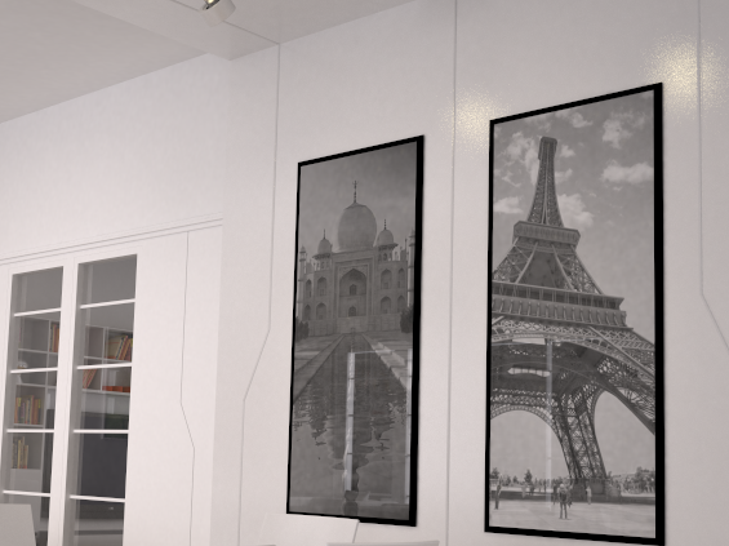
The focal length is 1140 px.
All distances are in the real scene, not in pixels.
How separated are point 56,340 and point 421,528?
331 cm

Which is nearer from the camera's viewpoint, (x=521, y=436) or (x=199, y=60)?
(x=521, y=436)

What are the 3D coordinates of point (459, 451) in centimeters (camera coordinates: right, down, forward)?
(41, 77, 497)

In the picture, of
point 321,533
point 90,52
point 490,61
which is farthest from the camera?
point 90,52

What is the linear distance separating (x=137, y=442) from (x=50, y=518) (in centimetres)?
96

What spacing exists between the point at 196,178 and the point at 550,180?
245cm

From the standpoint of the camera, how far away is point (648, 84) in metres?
4.68

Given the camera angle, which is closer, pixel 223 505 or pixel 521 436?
pixel 521 436

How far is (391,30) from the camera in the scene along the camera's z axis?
5.58 m

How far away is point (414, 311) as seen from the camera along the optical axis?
5226mm

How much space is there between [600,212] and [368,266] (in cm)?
119

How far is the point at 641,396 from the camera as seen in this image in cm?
446

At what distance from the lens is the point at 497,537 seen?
4785mm

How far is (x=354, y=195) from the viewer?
5557 millimetres

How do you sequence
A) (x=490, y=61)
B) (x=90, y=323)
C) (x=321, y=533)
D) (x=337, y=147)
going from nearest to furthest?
(x=321, y=533) < (x=490, y=61) < (x=337, y=147) < (x=90, y=323)

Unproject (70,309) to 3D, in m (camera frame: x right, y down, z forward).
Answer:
(-1.89, 0.23, 7.21)

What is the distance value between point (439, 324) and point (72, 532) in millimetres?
3129

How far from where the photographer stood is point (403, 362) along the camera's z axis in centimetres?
522

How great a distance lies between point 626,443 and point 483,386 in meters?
0.70

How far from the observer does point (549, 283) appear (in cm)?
480

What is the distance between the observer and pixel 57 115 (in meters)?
7.62

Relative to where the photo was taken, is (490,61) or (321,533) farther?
(490,61)

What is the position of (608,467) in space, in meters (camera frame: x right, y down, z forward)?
(0.94, 0.76, 4.51)
